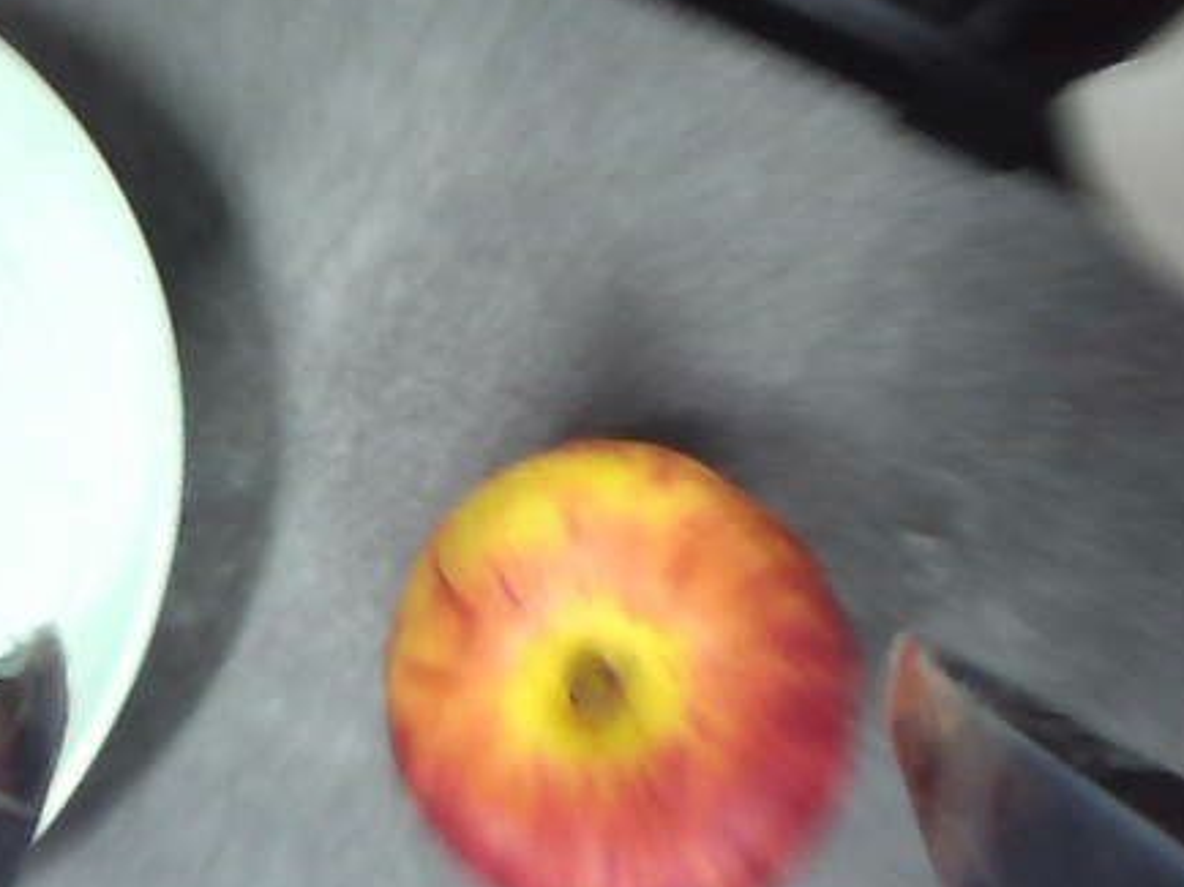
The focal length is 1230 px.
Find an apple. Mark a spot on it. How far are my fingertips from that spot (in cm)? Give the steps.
Where the fingertips would meet: pixel (481, 670), depth ≈ 13.4 cm
Apple: pixel (620, 653), depth ≈ 16.6 cm
Ahead = object depth − fingertip depth = 16.6 − 13.4 = 3.2 cm
Right of the fingertips ≈ 1.9 cm
Down from the fingertips ≈ 0.4 cm
Distance = √(ahead² + right² + down²) = √(3.2² + 1.9² + 0.4²) = 3.7 cm
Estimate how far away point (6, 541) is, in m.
0.232
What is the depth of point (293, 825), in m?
0.227
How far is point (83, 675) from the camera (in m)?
0.211
